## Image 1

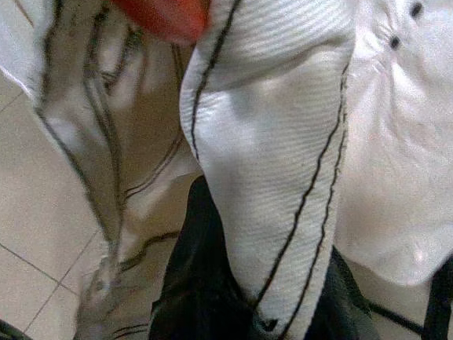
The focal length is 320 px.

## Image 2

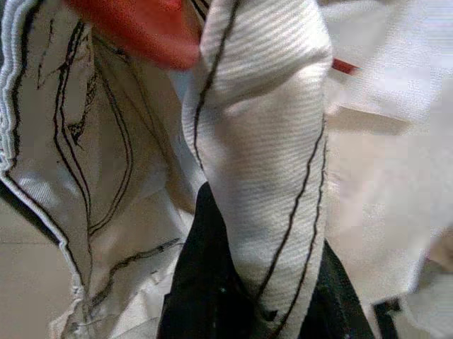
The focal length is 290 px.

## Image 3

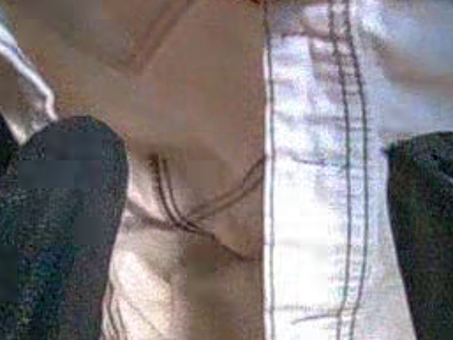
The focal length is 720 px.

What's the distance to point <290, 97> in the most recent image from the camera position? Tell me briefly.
Its depth is about 22.1 centimetres.

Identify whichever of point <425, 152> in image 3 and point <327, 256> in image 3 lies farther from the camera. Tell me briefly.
Point <327, 256> in image 3, I'd say.

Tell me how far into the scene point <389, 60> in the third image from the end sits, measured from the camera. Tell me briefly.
It's about 30.5 centimetres away.

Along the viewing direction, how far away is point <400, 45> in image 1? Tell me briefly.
Approximately 28.9 centimetres.

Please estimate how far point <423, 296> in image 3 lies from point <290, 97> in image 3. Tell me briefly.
That's roughly 13.6 centimetres.

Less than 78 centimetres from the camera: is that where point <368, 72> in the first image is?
Yes.

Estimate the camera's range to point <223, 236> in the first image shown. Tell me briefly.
It's 6.1 centimetres away.

